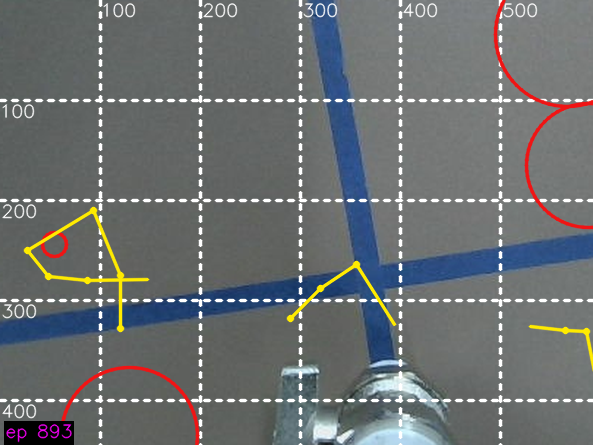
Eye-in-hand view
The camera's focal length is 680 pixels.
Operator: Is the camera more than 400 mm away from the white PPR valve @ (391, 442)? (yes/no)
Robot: No
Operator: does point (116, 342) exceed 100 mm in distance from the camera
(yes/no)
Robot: Yes
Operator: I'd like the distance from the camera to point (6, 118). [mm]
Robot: 285 mm
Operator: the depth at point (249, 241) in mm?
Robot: 276 mm
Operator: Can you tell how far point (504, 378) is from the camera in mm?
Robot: 266 mm
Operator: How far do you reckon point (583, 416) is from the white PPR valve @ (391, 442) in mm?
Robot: 116 mm
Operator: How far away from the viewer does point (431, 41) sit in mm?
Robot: 261 mm
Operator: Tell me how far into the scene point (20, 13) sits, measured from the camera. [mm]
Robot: 281 mm
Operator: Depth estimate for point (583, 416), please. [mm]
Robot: 263 mm
